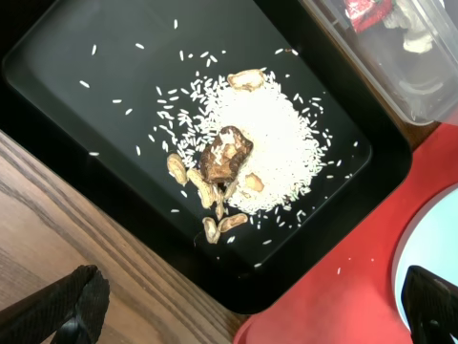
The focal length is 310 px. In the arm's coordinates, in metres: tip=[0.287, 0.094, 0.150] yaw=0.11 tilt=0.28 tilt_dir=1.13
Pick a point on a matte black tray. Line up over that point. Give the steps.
Matte black tray: pixel (20, 47)
Spot straight below the gripper: (226, 180)
Gap right in the picture ≈ -0.137 m
Gap up in the picture ≈ 0.091 m
Picture right, in the arm's axes = (cos(yaw), sin(yaw)) = (cos(0.11), sin(0.11)) = (0.994, 0.110)
Picture up, in the arm's axes = (-sin(yaw), cos(yaw)) = (-0.110, 0.994)
Move = gap right × picture right + gap up × picture up = -0.137 × (0.994, 0.110) + 0.091 × (-0.110, 0.994) = (-0.146, 0.075) m
Target = tip + move = (0.287, 0.094) + (-0.146, 0.075) = (0.141, 0.169) m
Length of the move = √((-0.146)² + 0.075²) = 0.164 m
Already lined up (within 0.02 m)? 0.164 ≥ 0.02, so no
